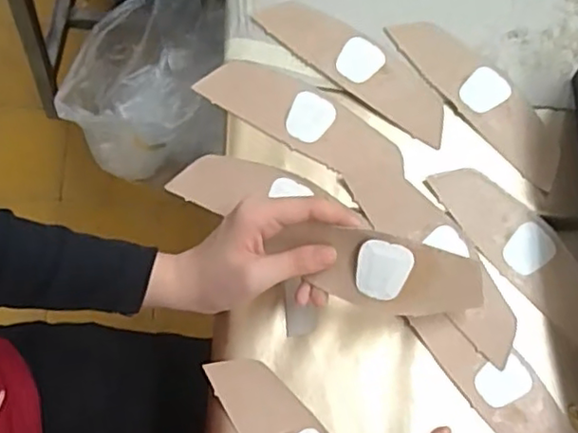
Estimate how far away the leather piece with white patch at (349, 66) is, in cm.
50.5
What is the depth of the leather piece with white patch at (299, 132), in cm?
49.0
